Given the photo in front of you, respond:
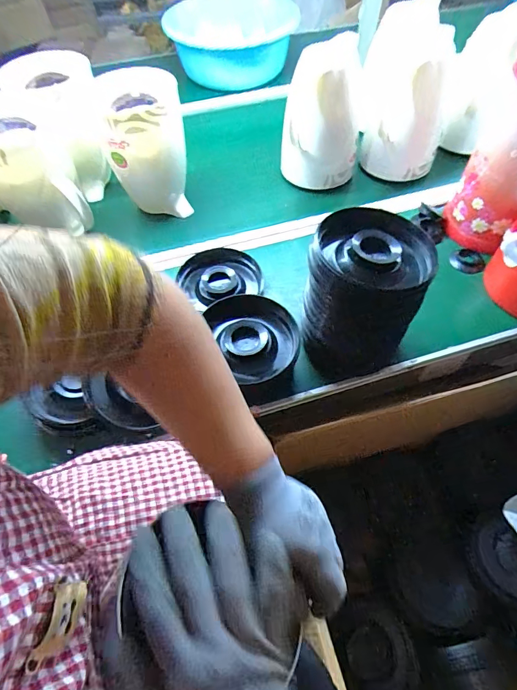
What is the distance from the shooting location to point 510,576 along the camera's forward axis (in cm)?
69.7

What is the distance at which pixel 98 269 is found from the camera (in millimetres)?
283

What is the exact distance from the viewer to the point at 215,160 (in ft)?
3.584

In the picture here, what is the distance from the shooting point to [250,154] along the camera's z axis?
109.1cm

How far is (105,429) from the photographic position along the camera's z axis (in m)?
0.567

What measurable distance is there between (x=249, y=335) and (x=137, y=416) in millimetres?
198

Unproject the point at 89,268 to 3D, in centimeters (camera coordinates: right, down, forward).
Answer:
(-12.0, -5.4, 28.2)

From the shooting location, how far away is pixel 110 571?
1.331 ft

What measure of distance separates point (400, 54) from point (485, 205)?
430 mm

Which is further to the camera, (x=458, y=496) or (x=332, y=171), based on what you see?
(x=332, y=171)

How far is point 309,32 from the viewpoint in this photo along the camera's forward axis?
1.279m

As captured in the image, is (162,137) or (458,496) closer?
(162,137)

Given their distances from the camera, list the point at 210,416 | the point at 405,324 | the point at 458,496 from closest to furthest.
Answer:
the point at 210,416 < the point at 405,324 < the point at 458,496

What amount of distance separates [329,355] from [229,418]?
33.1 cm

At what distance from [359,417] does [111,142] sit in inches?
24.80

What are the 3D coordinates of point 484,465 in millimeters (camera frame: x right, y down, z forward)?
(446, 238, 785)

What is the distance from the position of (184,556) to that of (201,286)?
504 mm

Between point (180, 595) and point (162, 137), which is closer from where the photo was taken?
point (180, 595)

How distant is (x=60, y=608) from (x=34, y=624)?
0.049ft

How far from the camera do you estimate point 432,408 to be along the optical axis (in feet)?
2.693

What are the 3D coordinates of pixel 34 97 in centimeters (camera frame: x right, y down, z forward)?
(-39.1, -43.1, 69.4)

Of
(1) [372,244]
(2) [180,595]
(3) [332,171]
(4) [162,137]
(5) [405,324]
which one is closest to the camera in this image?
(2) [180,595]

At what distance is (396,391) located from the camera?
31.88 inches
